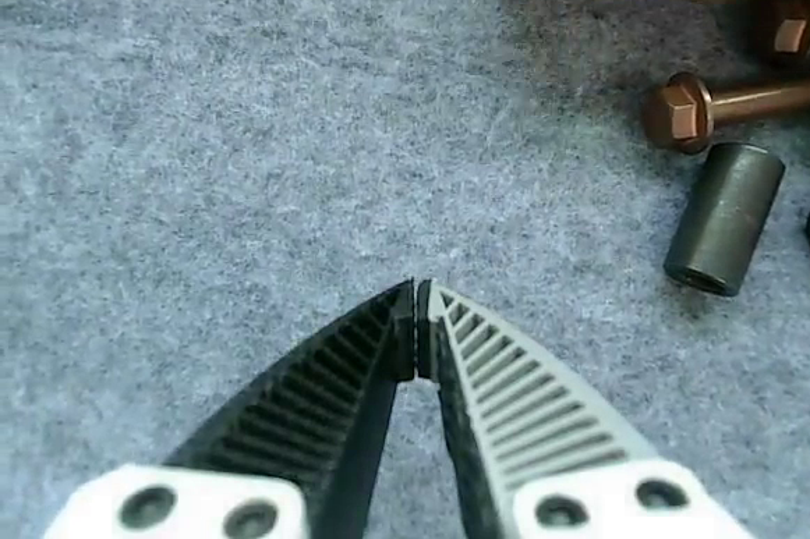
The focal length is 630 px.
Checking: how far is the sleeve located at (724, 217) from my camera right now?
14.0 centimeters
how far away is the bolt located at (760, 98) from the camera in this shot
15.0 centimeters
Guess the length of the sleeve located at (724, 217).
3.4 centimeters
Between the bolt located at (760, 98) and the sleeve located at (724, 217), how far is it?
3.2 centimeters
